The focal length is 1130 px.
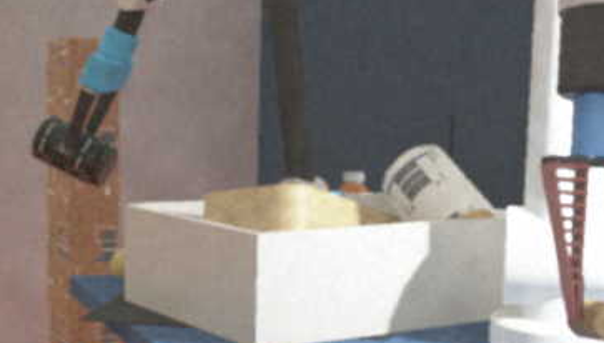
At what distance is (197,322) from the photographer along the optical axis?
1249 millimetres

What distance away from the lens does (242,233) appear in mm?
1168

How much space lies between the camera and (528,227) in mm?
1163

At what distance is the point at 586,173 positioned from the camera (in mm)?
824

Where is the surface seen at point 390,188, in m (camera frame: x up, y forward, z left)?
(-0.022, 1.406, -0.108)

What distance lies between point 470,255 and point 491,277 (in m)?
0.046

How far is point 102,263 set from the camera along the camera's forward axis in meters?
2.886

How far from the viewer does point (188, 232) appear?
1258mm

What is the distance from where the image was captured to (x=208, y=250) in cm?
122.4

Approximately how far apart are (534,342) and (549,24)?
31.6cm

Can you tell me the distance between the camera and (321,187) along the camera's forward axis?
5.671 feet

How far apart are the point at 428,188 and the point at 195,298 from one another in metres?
0.315

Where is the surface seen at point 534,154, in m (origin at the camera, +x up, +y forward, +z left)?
(0.017, 1.174, -0.235)
